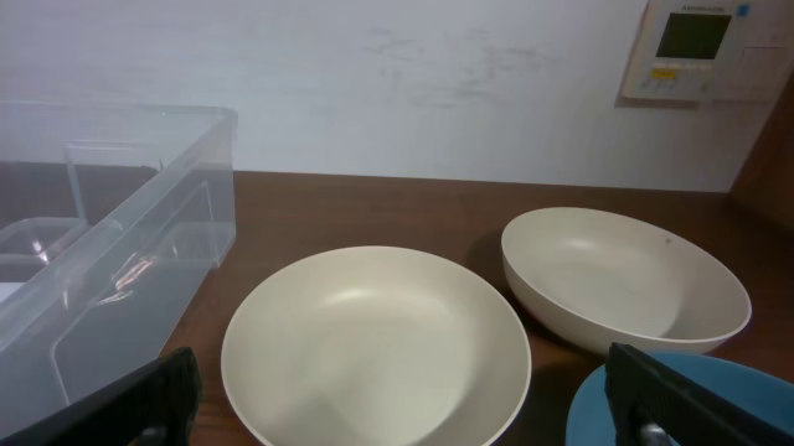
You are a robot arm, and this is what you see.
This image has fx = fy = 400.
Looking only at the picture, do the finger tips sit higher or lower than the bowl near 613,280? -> Lower.
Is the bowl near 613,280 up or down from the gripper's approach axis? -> Down.
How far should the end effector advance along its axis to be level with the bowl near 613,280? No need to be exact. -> About 11 inches.
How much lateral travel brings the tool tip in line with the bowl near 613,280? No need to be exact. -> Right by 9 inches.
